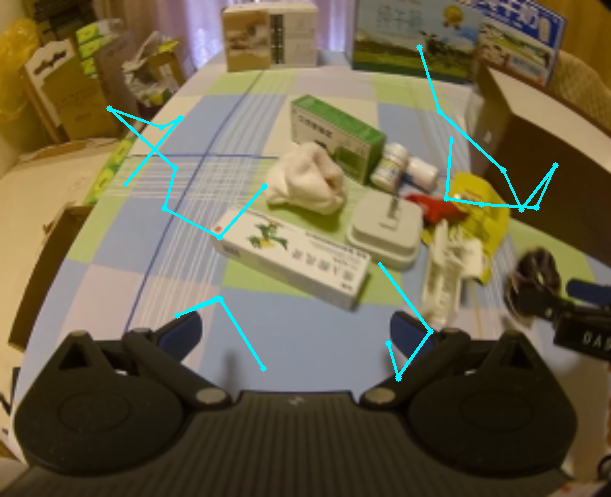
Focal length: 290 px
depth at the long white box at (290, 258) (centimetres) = 21.3
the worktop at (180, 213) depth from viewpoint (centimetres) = 27.4
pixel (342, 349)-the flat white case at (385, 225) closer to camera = pixel (342, 349)
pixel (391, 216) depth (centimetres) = 23.5
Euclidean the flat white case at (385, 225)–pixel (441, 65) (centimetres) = 50.2
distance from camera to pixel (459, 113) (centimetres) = 42.2
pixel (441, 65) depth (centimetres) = 47.9
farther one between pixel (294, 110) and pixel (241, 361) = pixel (294, 110)
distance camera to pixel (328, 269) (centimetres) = 20.8
